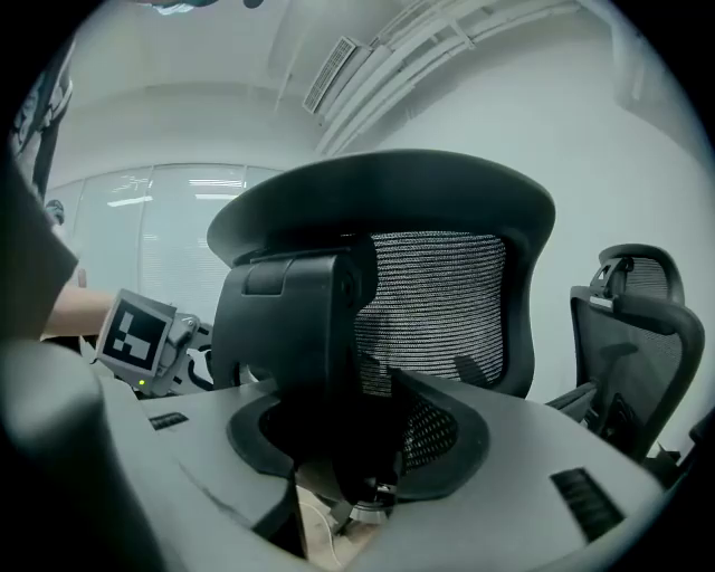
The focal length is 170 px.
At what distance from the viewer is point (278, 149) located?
1.556 m

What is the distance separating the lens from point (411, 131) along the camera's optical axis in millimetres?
1271

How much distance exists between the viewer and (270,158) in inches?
60.04

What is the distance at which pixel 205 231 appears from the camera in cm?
124.7

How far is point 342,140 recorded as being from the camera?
161.7cm

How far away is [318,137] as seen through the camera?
5.920 ft

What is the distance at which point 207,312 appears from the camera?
1272 mm

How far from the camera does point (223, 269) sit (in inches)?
53.68

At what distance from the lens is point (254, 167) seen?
1.445 meters

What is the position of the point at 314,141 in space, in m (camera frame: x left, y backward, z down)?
(0.576, -1.776, -1.860)

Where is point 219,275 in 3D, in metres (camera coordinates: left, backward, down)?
(1.326, -1.341, -0.080)

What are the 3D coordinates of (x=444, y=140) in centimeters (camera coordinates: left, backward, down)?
(-69.1, -103.1, -116.3)
